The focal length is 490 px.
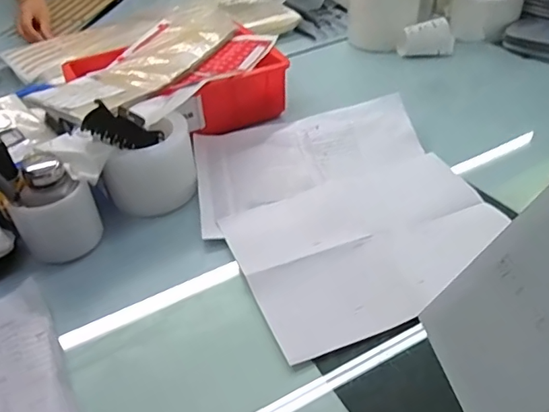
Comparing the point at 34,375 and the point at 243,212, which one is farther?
the point at 243,212

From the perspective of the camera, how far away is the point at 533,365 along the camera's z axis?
0.874ft

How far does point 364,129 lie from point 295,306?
12.73 inches

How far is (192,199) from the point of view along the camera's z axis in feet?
2.012

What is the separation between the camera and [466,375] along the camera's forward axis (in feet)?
1.019

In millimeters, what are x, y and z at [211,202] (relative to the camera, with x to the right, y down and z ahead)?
(-78, -3, 601)

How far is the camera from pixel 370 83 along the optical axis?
0.974 m

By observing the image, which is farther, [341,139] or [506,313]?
[341,139]

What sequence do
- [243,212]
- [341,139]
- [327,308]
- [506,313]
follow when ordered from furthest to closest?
[341,139] → [243,212] → [327,308] → [506,313]

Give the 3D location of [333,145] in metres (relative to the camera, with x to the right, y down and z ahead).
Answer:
(0.080, -0.082, 0.685)

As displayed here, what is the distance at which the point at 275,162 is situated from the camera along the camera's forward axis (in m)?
0.663

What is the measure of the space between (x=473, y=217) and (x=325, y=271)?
0.182 metres

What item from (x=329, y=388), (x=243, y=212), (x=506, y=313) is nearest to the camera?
(x=506, y=313)

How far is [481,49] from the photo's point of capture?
0.905 metres

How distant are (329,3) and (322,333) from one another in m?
0.824

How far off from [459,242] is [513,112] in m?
0.483

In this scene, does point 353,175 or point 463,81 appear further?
point 463,81

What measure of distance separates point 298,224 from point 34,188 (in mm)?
290

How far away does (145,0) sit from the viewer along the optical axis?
1433 millimetres

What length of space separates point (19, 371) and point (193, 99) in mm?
409

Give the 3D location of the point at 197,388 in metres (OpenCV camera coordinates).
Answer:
(-0.070, 0.165, 0.433)

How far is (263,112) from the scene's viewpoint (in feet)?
2.381

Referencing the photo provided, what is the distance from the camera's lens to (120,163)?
56.5cm
